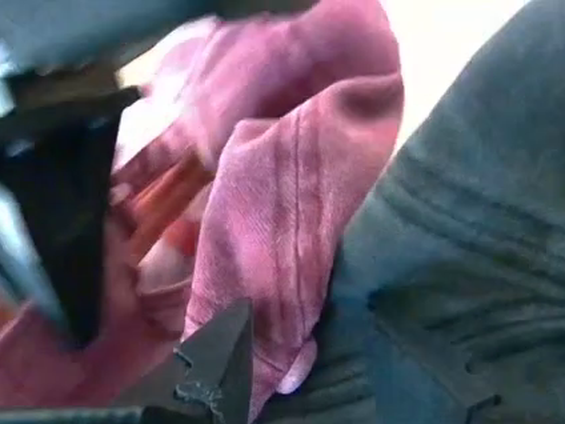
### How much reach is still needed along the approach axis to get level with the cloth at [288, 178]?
I'd say 0.014 m.

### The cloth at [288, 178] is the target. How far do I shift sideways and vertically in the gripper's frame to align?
The gripper should go 0.006 m left and 0.033 m up.

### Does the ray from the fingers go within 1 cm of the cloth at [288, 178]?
nope

